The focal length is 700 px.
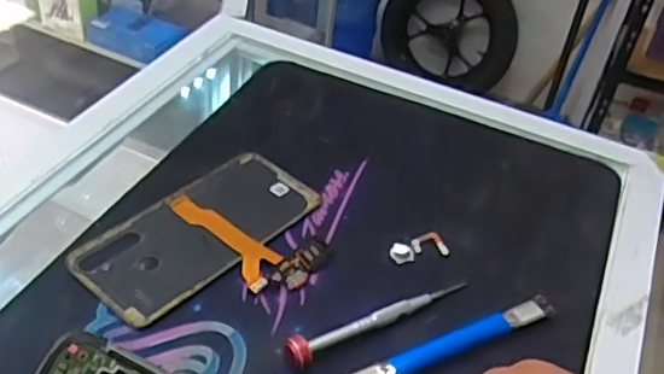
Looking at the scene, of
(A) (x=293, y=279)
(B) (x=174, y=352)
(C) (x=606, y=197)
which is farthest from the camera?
(C) (x=606, y=197)

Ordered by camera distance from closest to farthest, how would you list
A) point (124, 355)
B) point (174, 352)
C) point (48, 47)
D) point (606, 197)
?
point (124, 355)
point (174, 352)
point (606, 197)
point (48, 47)

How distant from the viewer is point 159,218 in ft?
1.433

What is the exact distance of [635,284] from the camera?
17.30 inches

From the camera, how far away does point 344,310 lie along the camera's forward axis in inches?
15.48

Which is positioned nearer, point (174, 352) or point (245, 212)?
point (174, 352)

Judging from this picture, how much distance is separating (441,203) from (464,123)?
10.2 centimetres

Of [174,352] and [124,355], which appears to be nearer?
[124,355]

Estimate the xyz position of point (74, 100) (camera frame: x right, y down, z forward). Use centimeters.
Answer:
(-64.5, -21.6, 174.5)

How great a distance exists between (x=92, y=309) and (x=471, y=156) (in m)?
0.289

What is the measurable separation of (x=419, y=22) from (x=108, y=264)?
224.5 cm

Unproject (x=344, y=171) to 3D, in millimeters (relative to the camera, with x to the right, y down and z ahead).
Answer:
(9, -11, 488)

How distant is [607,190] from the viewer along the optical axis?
51.0 cm

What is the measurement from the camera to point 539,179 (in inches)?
20.19

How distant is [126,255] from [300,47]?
28.1 centimetres

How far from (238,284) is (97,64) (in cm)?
146.1

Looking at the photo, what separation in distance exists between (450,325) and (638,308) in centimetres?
12.1

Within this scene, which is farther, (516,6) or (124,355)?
(516,6)

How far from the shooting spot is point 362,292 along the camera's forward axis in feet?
1.327

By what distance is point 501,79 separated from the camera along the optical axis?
8.573ft

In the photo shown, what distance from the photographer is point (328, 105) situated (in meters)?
0.560

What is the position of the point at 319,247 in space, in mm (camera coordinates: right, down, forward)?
(-8, 37, 423)

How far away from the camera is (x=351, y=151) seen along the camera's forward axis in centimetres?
50.8
